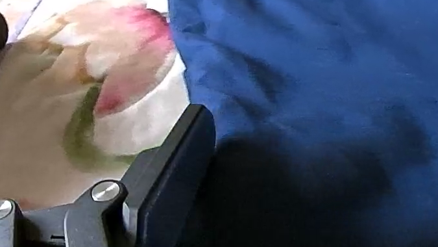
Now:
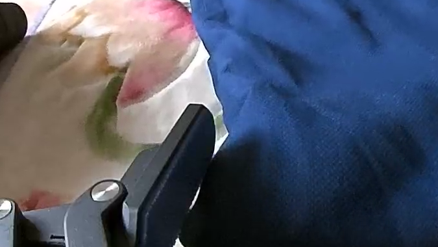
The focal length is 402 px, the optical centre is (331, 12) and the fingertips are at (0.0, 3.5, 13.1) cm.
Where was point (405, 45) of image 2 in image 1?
[379, 58]
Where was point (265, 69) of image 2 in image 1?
[237, 81]
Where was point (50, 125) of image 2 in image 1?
[29, 134]
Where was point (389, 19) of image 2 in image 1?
[364, 31]
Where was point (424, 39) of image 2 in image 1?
[400, 52]
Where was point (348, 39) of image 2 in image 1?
[322, 51]
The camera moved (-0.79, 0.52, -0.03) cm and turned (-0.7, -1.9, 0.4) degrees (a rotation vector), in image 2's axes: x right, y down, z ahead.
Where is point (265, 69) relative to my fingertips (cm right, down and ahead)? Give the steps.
In image 1: (237, 81)
Lens distortion: too large to triangulate
Estimated depth ~ 17.6 cm
Right of the camera ~ -3.0 cm
Down from the camera ~ 2.6 cm
From the fingertips = (right, down, depth) - fingertips = (-3.0, 2.6, 17.6) - (0.0, 3.5, 13.1) = (-3.0, -0.9, 4.5) cm
Is that point where the fingertips would close? no
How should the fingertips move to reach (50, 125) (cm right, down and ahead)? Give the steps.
In image 1: (29, 134)
Lens distortion: too large to triangulate
Estimated depth ~ 20.2 cm
Right of the camera ~ -17.8 cm
Down from the camera ~ 7.2 cm
From the fingertips = (right, down, depth) - fingertips = (-17.8, 7.2, 20.2) - (0.0, 3.5, 13.1) = (-17.8, 3.7, 7.1) cm
Is that point where the fingertips would close? no
